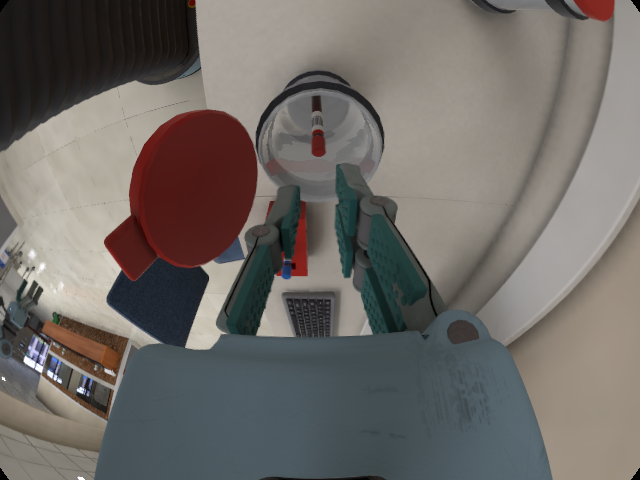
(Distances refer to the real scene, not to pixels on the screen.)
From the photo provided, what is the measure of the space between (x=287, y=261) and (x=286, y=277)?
28mm

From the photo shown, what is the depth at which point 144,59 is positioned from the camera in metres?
0.42

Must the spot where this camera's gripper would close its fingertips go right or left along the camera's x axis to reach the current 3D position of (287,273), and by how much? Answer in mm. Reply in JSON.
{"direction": "left", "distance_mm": 49}

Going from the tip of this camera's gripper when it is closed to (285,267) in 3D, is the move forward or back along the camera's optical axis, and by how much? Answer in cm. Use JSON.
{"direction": "forward", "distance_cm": 23.8}

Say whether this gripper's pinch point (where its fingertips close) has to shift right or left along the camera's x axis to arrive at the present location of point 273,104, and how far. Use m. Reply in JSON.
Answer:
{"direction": "left", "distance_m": 0.031}

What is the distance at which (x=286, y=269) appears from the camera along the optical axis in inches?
14.38

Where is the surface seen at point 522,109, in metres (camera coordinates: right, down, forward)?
(0.339, -0.218, 0.249)

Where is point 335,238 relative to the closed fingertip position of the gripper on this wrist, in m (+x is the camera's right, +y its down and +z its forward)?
(0.031, 0.013, 0.323)

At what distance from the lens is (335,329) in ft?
2.45

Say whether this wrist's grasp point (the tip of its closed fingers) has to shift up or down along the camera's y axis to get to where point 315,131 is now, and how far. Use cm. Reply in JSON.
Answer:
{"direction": "up", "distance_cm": 10.1}

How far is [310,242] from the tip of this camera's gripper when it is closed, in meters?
0.33

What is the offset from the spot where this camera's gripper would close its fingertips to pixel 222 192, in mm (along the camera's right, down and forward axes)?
(-57, -13, 0)

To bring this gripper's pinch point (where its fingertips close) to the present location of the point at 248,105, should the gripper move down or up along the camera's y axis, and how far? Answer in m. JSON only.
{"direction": "up", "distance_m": 0.166}

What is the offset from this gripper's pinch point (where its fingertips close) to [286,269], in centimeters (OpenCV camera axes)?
(-5.1, 6.1, 23.6)

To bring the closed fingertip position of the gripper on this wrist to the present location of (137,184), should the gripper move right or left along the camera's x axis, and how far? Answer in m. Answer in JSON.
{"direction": "left", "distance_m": 0.079}

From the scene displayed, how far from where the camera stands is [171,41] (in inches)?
19.48

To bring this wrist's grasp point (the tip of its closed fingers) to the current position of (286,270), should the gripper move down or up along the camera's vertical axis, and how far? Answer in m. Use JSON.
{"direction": "down", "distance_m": 0.063}

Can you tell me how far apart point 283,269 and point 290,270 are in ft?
0.04

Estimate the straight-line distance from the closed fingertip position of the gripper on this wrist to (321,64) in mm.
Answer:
232
